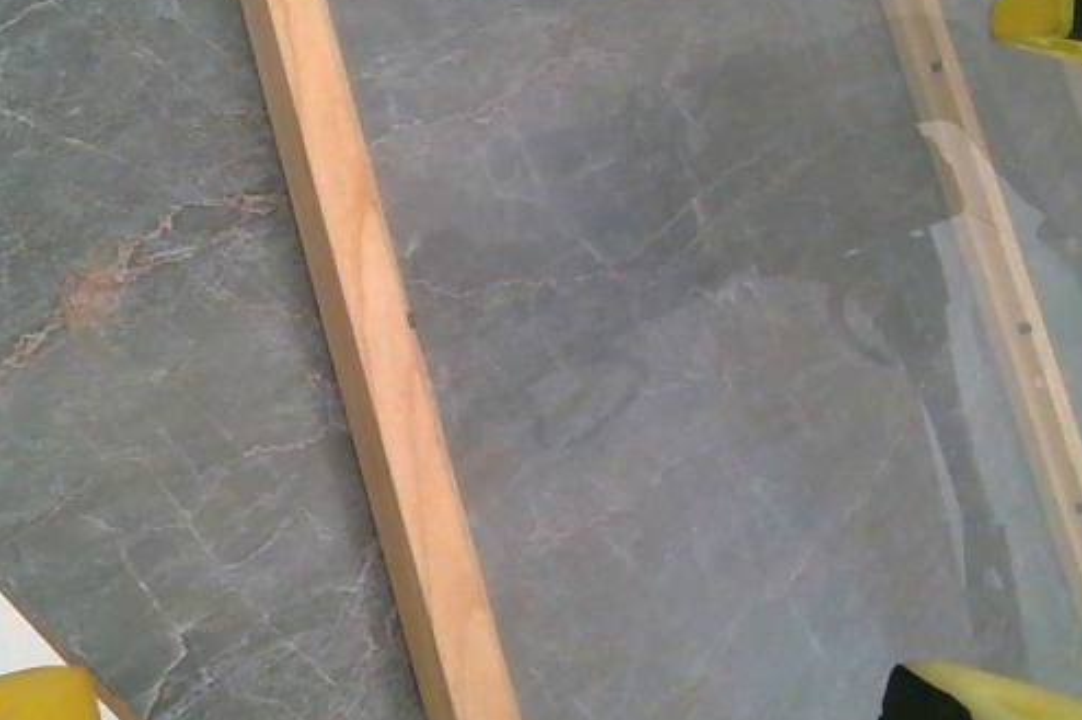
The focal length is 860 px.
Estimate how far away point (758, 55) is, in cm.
33.3
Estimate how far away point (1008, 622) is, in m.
0.34
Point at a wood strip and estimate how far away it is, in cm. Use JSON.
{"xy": [454, 648], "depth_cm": 19.2}
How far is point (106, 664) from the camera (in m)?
0.17
